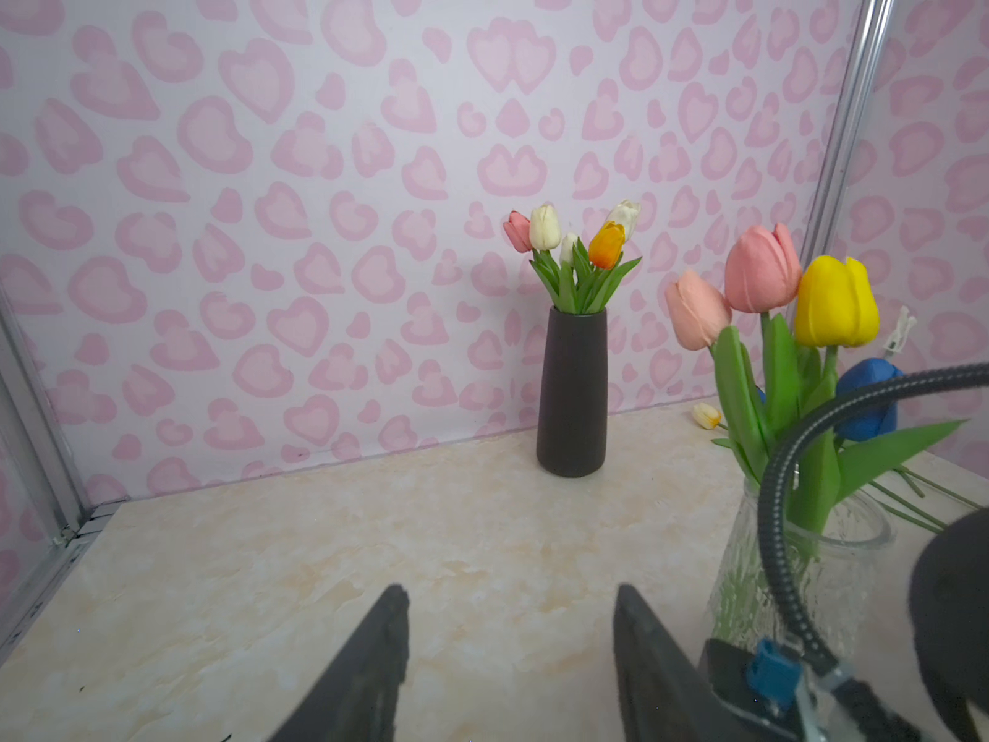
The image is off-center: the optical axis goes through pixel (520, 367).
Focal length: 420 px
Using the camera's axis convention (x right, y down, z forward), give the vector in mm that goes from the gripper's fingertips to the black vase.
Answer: (86, -18, 431)
